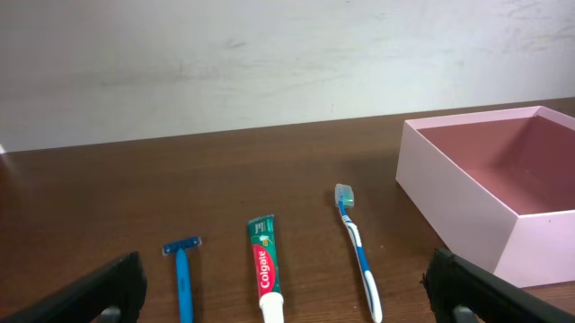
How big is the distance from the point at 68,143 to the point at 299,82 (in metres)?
0.515

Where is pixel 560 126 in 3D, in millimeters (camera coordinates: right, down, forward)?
(343, -46, 365)

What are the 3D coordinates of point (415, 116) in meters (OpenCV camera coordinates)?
(0.272, -0.098, 0.622)

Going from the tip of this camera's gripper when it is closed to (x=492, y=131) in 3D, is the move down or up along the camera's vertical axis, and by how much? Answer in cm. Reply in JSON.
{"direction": "up", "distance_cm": 7.5}

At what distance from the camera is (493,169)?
0.422 m

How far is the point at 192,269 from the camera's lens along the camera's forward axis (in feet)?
1.003

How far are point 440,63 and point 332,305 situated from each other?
0.542 metres

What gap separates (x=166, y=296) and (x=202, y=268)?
0.042 m

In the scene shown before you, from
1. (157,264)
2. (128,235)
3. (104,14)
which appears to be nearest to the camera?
(157,264)

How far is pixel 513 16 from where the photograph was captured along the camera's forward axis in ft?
1.813

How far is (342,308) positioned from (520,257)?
0.154m

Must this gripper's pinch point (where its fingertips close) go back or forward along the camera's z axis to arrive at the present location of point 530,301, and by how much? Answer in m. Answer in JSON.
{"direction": "back", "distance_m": 0.034}

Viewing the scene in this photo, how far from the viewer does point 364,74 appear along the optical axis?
1.952ft

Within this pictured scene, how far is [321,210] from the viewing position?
14.62 inches

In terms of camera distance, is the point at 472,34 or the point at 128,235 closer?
the point at 128,235

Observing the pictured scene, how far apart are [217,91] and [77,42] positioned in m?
0.262

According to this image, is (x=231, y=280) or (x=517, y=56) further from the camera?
(x=517, y=56)

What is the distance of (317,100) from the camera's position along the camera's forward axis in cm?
61.7

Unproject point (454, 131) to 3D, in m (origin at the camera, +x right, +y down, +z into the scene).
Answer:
(0.220, -0.041, 0.385)

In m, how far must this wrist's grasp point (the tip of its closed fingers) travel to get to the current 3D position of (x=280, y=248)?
0.235

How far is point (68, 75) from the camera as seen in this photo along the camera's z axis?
0.558 meters

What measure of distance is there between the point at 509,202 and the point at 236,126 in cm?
49.3

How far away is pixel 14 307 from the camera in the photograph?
11.11 inches

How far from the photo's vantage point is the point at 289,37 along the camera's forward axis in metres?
0.551

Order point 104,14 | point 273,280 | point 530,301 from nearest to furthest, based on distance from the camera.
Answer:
1. point 530,301
2. point 273,280
3. point 104,14

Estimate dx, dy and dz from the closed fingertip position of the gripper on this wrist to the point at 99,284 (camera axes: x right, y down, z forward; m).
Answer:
(-0.047, -0.003, -0.023)

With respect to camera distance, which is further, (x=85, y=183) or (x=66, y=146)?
(x=66, y=146)
